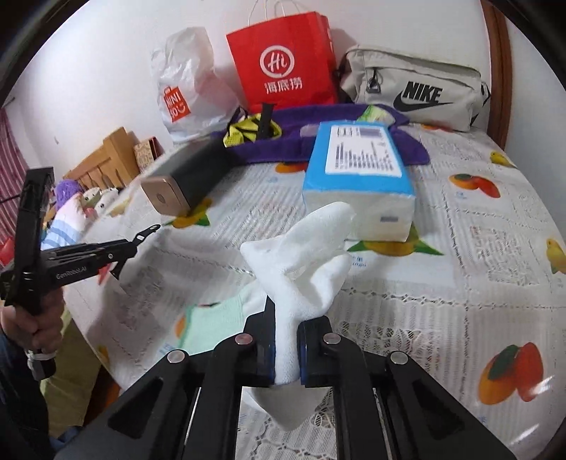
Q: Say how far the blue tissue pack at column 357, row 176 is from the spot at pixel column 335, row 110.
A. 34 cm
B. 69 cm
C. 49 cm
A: A
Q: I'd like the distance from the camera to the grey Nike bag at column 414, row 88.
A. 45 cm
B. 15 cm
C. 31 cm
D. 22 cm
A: C
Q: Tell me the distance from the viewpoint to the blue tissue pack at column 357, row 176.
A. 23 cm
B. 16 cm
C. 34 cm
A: B
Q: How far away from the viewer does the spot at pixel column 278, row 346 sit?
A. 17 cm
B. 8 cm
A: B
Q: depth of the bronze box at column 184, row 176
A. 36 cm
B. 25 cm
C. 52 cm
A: B
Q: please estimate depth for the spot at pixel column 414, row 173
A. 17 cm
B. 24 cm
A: B
